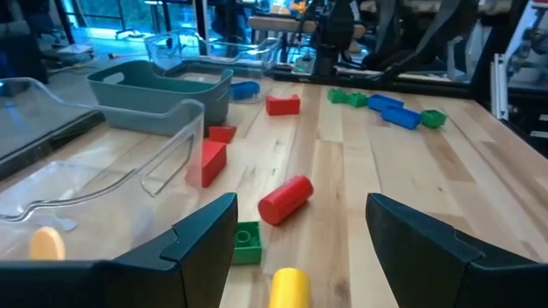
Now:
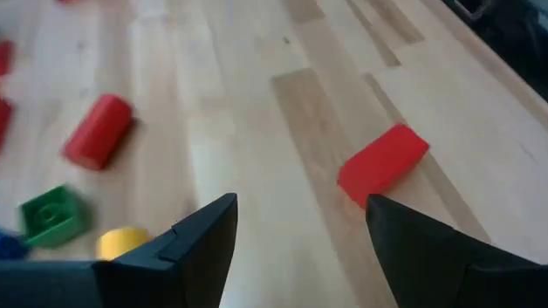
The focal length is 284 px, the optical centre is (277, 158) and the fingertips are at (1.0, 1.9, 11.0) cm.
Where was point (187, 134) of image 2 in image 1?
[347, 228]
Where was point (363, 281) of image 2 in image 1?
out of view
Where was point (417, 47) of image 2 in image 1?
out of view
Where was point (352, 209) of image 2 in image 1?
out of view
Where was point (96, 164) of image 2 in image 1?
[277, 218]
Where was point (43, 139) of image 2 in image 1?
[240, 189]
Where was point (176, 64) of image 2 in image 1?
[344, 176]
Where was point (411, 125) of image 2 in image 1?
out of view
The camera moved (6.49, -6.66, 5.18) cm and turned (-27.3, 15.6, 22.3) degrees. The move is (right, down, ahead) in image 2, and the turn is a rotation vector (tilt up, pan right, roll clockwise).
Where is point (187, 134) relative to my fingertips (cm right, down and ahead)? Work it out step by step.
In image 1: (347, 228)
Lens distortion: small
Without the rotation = (347, 228) rotated by (27.3, -15.6, -22.3) degrees = (264, 76)
Parallax in x = 264 - 187 = 77 px
Pixels from centre = 264 - 277 = -13 px
Depth = (focal length * move right - pixels from centre * move ahead) / parallax = (284 * 6.49 - (-13) * 5.18) / 77 = (1843.16 - (-67.34)) / 77 = 1910.5 / 77 = 24.8 cm
Right of the camera = (x - centre x) * depth / focal length = (187 - 277) * 24.8 / 284 = -7.9 cm
Down from the camera = (y - centre y) * depth / focal length = (134 - 158) * 24.8 / 284 = -2.1 cm
From the fingertips = (right, down, depth) - fingertips = (-7.9, -2.1, 24.8) - (1.0, 1.9, 11.0) = (-8.9, -4.0, 13.8) cm
Between the fingers? no
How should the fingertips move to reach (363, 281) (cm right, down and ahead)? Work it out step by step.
In image 1: out of view, so can't triangulate
Depth by eye ~ 17.8 cm
Right of the camera = (x - centre x) * depth / focal length = (363 - 277) * 17.8 / 284 = 5.4 cm
Down from the camera = (y - centre y) * depth / focal length = (281 - 158) * 17.8 / 284 = 7.7 cm
From the fingertips = (right, down, depth) - fingertips = (5.4, 7.7, 17.8) - (1.0, 1.9, 11.0) = (4.4, 5.8, 6.8) cm
Between the fingers? no
